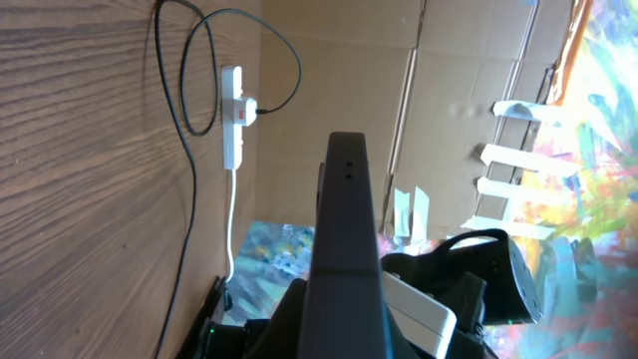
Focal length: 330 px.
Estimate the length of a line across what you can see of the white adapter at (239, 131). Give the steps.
Physical size ≈ 20.3 cm
Edge pixels: (239, 67), (239, 166)
Apparent size = 166 - 67 = 99 px
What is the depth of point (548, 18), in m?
0.886
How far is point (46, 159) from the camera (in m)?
0.227
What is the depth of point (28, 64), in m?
0.207
